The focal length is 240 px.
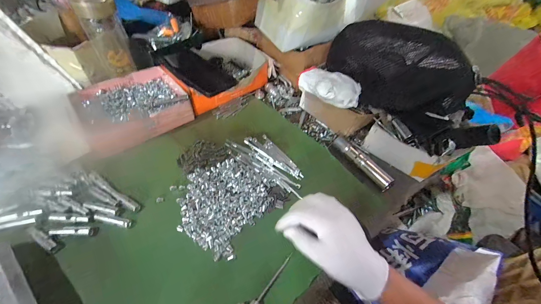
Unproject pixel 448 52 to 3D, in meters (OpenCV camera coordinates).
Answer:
(0.284, -0.159, 0.386)

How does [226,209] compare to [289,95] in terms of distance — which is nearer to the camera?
[226,209]

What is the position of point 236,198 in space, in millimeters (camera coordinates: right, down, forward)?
(-52, 71, 374)

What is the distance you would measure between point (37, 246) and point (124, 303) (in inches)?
5.70

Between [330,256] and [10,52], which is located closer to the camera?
[330,256]

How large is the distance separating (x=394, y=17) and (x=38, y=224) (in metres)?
1.696

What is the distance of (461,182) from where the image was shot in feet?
2.590

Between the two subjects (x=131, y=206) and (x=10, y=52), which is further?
(x=10, y=52)

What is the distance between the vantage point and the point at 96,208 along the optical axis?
0.347 m

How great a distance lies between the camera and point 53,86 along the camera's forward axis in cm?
47.1

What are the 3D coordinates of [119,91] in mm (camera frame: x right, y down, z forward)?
(-294, -117, 470)

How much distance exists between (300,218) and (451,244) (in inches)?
17.06

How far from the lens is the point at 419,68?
40.3 cm

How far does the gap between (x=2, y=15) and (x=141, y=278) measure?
0.475 meters

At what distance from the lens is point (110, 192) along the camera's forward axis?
1.191 ft

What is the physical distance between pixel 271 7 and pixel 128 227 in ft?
1.452

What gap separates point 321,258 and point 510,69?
919mm

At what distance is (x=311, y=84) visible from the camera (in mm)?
426

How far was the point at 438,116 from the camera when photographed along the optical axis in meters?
0.412

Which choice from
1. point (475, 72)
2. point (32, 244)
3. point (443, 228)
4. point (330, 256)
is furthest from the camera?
point (443, 228)

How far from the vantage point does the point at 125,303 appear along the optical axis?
282 mm

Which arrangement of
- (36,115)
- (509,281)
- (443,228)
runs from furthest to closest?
1. (443,228)
2. (509,281)
3. (36,115)

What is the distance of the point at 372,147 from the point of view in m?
0.452
